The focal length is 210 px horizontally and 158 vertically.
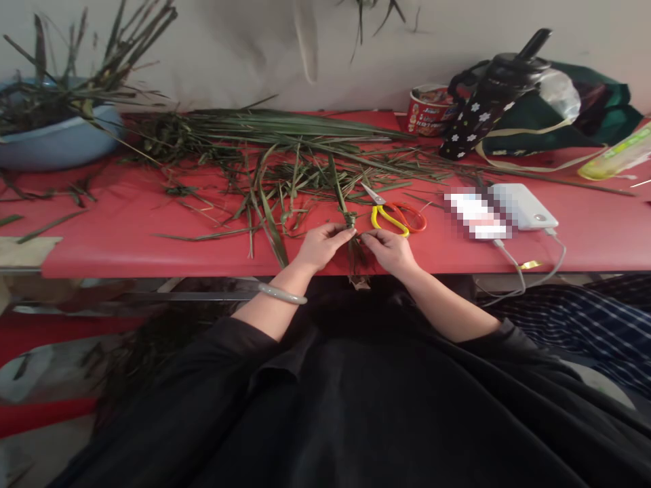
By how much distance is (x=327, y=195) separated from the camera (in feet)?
1.484

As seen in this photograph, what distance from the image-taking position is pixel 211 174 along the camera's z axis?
50.3 cm

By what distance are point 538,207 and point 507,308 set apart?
49.5cm

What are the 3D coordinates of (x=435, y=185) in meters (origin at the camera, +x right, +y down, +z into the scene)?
(0.250, -0.176, 0.471)

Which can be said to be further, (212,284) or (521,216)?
(212,284)

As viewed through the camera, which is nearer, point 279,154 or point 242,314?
point 242,314

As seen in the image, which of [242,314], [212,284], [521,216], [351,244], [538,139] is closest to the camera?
[242,314]

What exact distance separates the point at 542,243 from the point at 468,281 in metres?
0.161

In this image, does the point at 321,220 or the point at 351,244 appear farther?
the point at 321,220

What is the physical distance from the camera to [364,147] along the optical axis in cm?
55.8

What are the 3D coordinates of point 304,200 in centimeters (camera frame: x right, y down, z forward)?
(-4.2, -12.1, 45.1)

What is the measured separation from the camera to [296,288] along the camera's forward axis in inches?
12.31

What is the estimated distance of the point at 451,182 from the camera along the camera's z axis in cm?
47.8

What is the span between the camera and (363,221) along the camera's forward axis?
41.3cm

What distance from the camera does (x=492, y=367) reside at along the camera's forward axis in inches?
7.42

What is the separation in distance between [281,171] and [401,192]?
28.3 cm

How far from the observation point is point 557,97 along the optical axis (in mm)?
400

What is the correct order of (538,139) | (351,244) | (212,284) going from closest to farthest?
(351,244)
(538,139)
(212,284)

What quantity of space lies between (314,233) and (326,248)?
0.037 meters

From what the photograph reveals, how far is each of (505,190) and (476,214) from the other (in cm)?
9.5

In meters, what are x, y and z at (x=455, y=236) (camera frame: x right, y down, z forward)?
(0.250, -0.018, 0.397)

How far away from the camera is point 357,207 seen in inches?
16.99

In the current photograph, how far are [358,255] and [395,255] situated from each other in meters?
0.072
